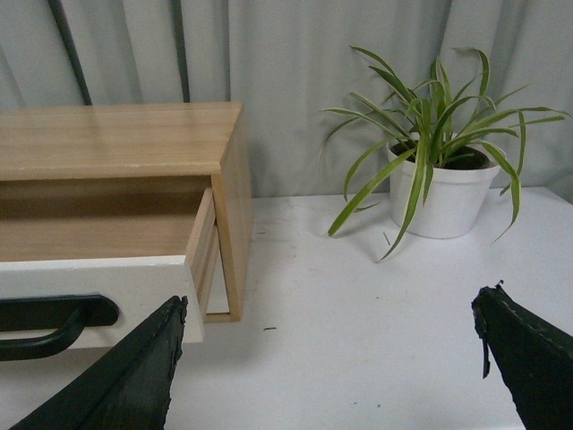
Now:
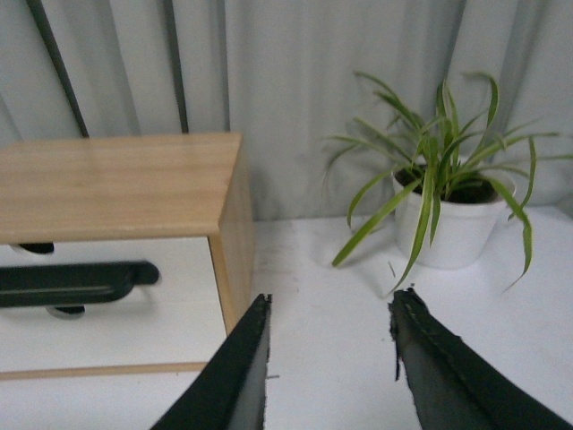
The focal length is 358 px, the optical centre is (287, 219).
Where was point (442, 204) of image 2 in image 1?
[435, 170]
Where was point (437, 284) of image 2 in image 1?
[430, 251]
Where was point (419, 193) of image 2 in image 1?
[412, 161]
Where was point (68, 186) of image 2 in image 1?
[74, 138]
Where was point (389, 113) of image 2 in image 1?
[385, 88]
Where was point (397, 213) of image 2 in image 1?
[392, 187]
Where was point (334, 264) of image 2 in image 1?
[330, 234]
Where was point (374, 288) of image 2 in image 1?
[369, 254]
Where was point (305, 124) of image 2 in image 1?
[303, 99]
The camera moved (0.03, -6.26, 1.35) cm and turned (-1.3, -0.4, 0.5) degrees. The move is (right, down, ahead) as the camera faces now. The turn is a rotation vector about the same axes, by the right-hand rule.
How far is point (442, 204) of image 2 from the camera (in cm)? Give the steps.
Same point in image 1: (435, 170)
Lens distortion: small
Without the rotation = (435, 170) rotated by (1.3, 0.4, -0.5) degrees = (438, 160)
Disparity in y = 160 − 204 = -44 px
Pixels from centre = 160 − 219 = -59 px
Depth = (focal length × move down − pixels from centre × move ahead) ÷ disparity = (358 × (-6.26) − (-59) × 1.35) ÷ (-44) = (-2241.08 − (-79.65)) ÷ (-44) = -2161.43 ÷ (-44) = 49.1 cm
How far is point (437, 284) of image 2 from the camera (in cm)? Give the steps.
Same point in image 1: (430, 251)
Lens distortion: small
Without the rotation = (430, 251) rotated by (1.3, 0.4, -0.5) degrees = (433, 242)
Disparity in y = 242 − 284 = -42 px
Pixels from centre = 242 − 219 = 23 px
Depth = (focal length × move down − pixels from centre × move ahead) ÷ disparity = (358 × (-6.26) − 23 × 1.35) ÷ (-42) = (-2241.08 − 31.05) ÷ (-42) = -2272.13 ÷ (-42) = 54.1 cm
